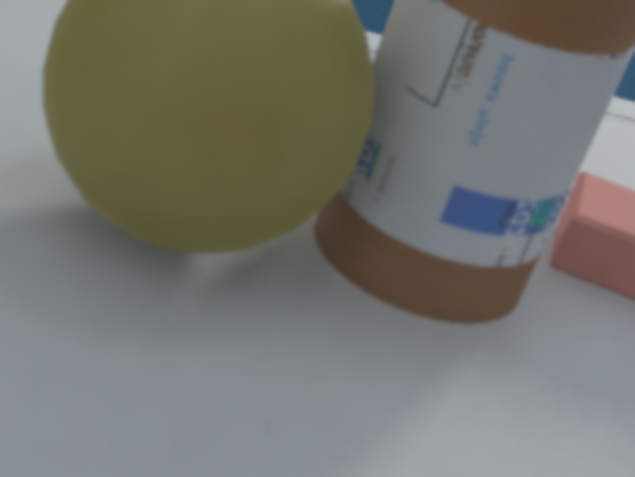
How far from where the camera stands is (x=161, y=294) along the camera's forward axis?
1.021ft

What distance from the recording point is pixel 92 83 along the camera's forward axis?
11.44 inches

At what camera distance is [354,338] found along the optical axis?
320 mm

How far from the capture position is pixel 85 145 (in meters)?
0.296

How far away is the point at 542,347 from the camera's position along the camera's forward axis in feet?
1.116

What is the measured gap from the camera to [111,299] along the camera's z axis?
0.304 metres

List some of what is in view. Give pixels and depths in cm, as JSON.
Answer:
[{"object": "bottle", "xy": [505, 51], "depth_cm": 30.5}, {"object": "ball", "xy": [207, 88], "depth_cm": 28.4}]
